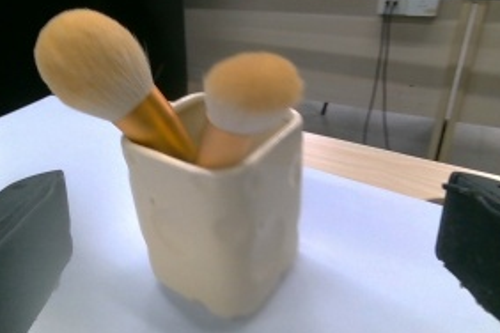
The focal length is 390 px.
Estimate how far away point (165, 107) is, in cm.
20.4
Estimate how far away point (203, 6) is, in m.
1.538
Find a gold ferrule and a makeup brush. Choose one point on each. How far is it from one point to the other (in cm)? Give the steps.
Gold ferrule: pixel (151, 126), depth: about 19.8 cm
Makeup brush: pixel (91, 59), depth: about 17.0 cm
Difference across the image: about 3.5 cm
Depth difference = 19.8 - 17.0 = 2.8 cm
Total distance = sqrt(difference across the image^2 + depth difference^2) = sqrt(3.5^2 + 2.8^2) = 4.5 cm
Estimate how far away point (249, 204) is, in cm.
18.3
